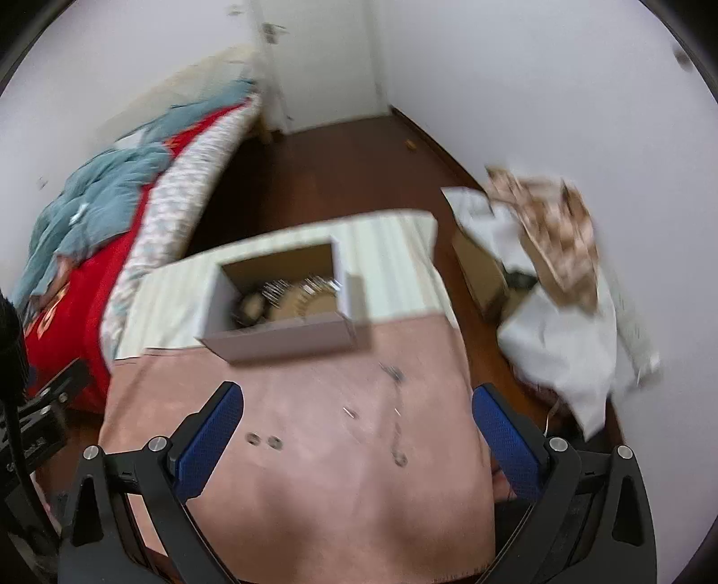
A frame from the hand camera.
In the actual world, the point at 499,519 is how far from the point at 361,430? 20 cm
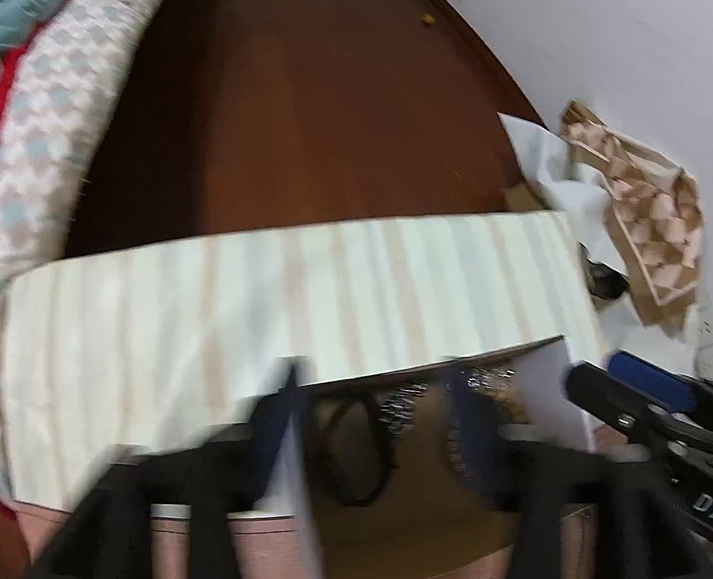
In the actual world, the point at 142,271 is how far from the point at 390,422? 22 cm
